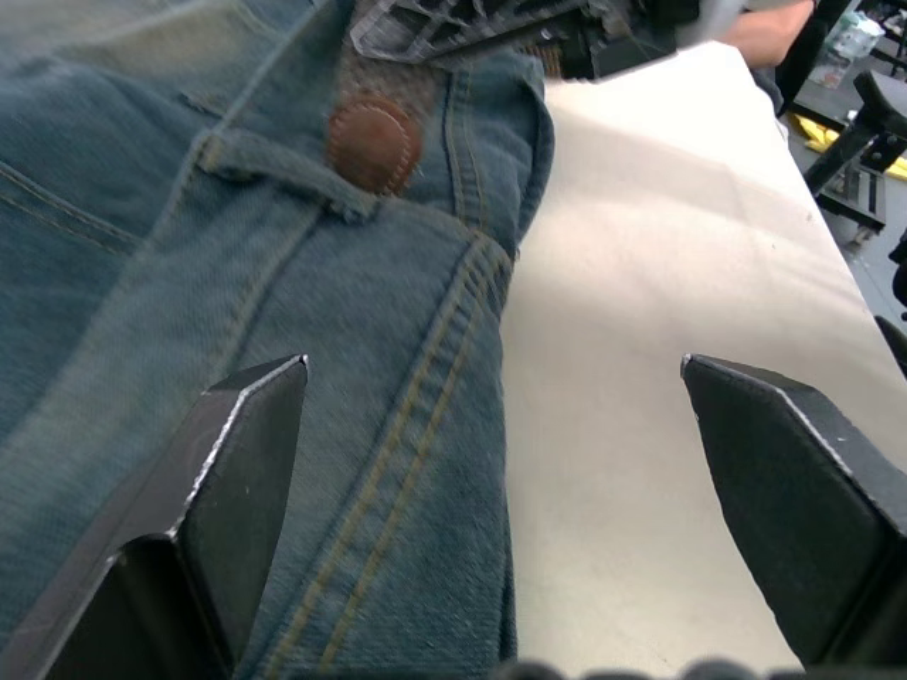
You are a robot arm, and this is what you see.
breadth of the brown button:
3.2 cm
